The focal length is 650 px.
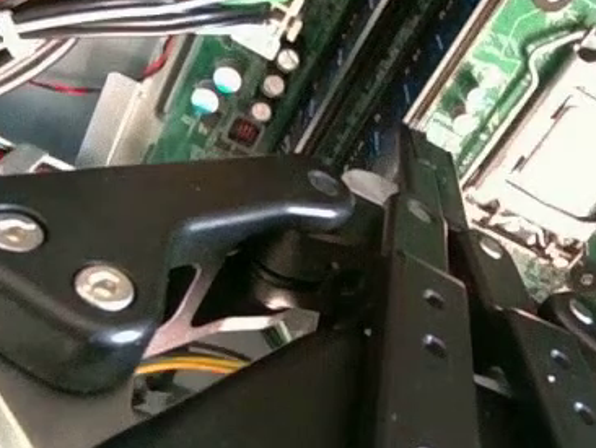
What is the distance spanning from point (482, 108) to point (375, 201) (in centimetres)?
8.3

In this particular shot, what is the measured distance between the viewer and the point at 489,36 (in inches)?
7.14

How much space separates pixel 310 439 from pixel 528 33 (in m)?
0.15

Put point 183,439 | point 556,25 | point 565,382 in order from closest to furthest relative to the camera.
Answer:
point 183,439 → point 565,382 → point 556,25

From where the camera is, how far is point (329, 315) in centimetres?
11.1

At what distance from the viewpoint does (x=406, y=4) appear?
17.0 cm

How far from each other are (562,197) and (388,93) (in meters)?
0.07

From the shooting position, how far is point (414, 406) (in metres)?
0.07

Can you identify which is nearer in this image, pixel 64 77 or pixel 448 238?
pixel 448 238

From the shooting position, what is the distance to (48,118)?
0.724ft

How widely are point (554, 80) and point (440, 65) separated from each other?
4.6cm

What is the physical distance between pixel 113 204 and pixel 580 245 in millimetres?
174

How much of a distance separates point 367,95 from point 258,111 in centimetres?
3.2

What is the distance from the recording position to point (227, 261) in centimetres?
11.6

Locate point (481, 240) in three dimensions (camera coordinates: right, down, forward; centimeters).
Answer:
(3.7, 0.3, 12.9)

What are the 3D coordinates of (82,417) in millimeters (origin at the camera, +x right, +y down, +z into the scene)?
(-23, 21, 72)

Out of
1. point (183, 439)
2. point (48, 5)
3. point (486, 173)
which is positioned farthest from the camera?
point (486, 173)

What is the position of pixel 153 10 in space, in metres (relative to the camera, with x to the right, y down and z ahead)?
(-0.030, -0.045, 0.138)

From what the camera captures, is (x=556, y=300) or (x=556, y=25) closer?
(x=556, y=300)

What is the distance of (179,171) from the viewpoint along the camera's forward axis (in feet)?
0.33

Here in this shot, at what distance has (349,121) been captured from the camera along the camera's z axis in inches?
7.23

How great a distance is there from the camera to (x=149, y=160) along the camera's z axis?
0.699 ft

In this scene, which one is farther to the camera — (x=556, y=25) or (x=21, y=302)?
(x=556, y=25)
